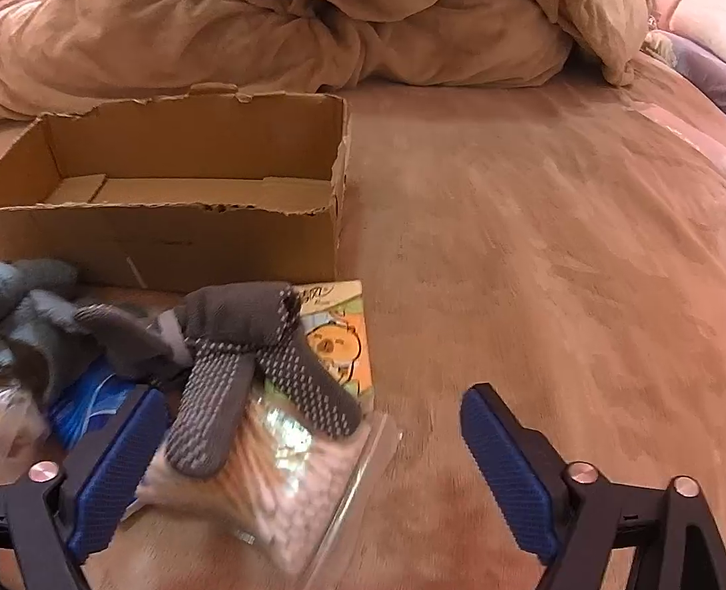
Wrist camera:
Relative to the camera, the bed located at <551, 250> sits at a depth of 0.255 m.
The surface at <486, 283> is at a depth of 0.233 m.
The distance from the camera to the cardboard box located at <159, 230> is 0.174 m.
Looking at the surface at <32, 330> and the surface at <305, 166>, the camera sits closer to the surface at <32, 330>.
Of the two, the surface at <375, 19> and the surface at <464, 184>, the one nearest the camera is the surface at <464, 184>.
